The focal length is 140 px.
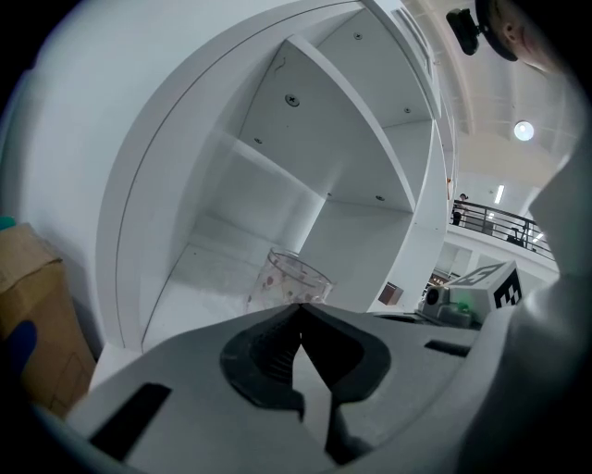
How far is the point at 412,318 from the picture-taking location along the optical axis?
11.2cm

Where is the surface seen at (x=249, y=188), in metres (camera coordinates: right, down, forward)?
(-0.108, -0.106, 0.295)

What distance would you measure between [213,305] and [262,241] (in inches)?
7.70

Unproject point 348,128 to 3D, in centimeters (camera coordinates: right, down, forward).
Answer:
(4.8, -10.1, 10.8)

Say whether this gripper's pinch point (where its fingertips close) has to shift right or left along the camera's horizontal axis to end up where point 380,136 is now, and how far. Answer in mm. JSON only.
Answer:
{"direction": "right", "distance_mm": 69}

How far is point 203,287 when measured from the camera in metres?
0.162

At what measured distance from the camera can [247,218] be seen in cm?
31.1

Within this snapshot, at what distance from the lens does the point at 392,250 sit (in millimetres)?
196

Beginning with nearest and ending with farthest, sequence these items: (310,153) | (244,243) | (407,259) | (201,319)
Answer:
1. (201,319)
2. (310,153)
3. (244,243)
4. (407,259)

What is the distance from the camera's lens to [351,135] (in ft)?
0.380

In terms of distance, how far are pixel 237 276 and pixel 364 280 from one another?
0.733ft

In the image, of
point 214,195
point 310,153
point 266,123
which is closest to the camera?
point 266,123

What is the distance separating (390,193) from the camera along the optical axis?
6.88 inches

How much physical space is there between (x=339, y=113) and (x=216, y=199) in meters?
0.271

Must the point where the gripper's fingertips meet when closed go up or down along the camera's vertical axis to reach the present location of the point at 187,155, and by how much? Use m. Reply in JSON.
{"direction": "up", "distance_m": 0.098}

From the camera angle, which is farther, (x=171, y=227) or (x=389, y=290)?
(x=389, y=290)

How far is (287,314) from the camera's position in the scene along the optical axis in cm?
8.9

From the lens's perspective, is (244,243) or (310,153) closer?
(310,153)

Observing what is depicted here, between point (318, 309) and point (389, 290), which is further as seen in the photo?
point (389, 290)

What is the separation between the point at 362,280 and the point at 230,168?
1.099ft

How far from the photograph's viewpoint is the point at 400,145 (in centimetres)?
23.0

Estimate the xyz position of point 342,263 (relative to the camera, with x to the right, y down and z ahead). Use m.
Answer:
(0.087, 0.054, 0.261)

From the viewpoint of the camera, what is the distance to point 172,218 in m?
0.083

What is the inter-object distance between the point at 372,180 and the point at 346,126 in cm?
9.0

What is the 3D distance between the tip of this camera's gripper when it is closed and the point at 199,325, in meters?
0.115

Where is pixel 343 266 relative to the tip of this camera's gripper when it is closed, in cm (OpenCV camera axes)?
(8.0, 0.5, 14.7)

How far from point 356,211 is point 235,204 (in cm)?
26.1
